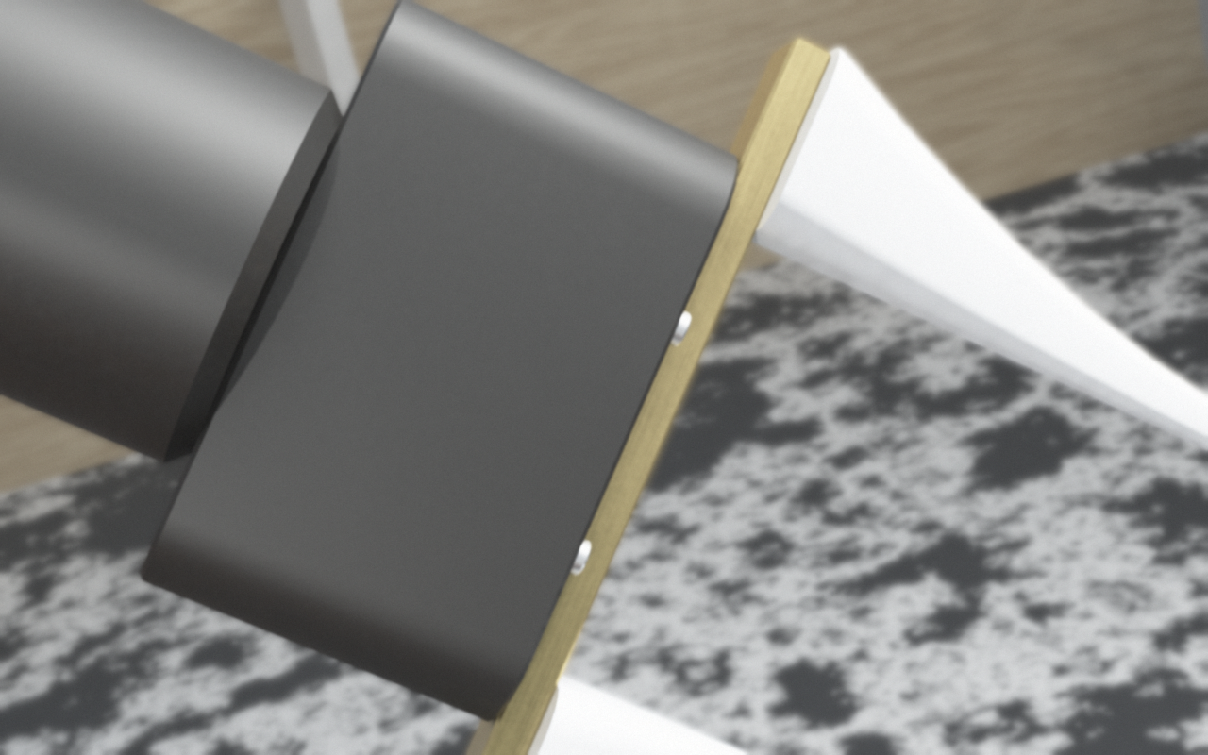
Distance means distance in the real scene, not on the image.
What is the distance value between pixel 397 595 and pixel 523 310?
0.04m

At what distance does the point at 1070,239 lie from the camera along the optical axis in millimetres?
3191

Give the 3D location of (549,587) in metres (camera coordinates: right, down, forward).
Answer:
(-0.007, 0.028, 0.232)

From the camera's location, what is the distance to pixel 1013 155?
355.0 cm

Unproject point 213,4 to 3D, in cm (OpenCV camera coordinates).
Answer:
(-70.3, -67.3, 312.4)

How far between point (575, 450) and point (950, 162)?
3.40 m

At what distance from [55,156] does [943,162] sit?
342.4 cm

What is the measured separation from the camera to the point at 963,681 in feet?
6.13

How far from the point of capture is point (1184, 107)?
11.831 feet

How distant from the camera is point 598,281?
23.2cm

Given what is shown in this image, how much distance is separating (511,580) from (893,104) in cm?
333.4

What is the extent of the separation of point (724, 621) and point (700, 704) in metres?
0.19

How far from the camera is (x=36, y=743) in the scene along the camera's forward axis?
2.26 metres

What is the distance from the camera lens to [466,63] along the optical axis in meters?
0.23

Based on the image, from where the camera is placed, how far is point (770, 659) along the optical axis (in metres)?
2.01

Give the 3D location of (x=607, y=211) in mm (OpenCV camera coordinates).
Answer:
(0, -22, 232)

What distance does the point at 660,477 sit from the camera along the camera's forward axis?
2.60m

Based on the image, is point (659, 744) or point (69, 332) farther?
point (659, 744)

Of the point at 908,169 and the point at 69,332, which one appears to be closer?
the point at 69,332

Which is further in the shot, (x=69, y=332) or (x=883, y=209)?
(x=883, y=209)

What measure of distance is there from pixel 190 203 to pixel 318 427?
1.38 inches
